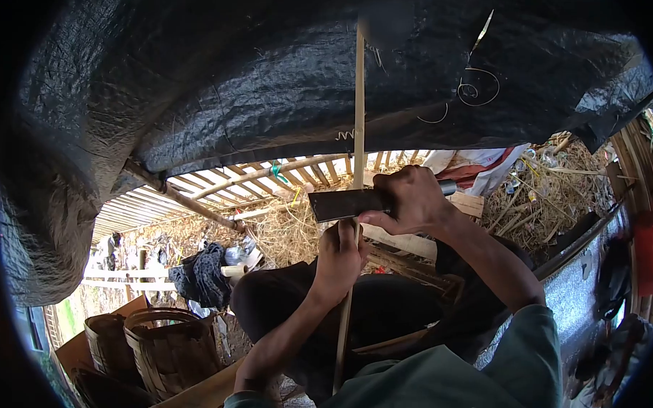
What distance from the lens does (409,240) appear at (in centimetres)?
87.1

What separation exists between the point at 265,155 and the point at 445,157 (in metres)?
0.838

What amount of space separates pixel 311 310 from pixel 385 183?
0.187 m

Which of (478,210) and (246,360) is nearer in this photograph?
(246,360)

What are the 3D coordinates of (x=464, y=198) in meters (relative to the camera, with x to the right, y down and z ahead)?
(0.595, -0.021, 0.826)

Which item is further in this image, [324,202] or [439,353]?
[439,353]

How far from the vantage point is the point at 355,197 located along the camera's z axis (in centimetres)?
26.2

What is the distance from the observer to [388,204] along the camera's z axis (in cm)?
27.2

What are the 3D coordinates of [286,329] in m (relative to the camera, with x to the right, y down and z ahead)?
(-0.057, 0.172, 0.267)

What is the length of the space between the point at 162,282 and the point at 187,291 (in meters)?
0.630

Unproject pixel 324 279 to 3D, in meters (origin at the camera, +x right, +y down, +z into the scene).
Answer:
(-0.003, 0.090, 0.253)

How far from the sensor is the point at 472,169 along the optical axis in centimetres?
95.7

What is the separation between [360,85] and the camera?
0.274m

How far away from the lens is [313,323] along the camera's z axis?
0.865 ft

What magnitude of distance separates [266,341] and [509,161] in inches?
45.25

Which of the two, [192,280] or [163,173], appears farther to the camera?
[192,280]

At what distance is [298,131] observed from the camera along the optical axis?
20.97 inches

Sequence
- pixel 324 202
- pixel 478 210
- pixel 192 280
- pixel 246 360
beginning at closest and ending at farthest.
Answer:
pixel 324 202 → pixel 246 360 → pixel 478 210 → pixel 192 280

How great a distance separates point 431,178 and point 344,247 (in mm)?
154

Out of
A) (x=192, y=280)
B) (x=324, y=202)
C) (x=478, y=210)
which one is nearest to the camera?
(x=324, y=202)

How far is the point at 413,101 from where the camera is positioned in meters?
0.404

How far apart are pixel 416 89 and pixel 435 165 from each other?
787mm

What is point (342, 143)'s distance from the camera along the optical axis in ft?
2.283
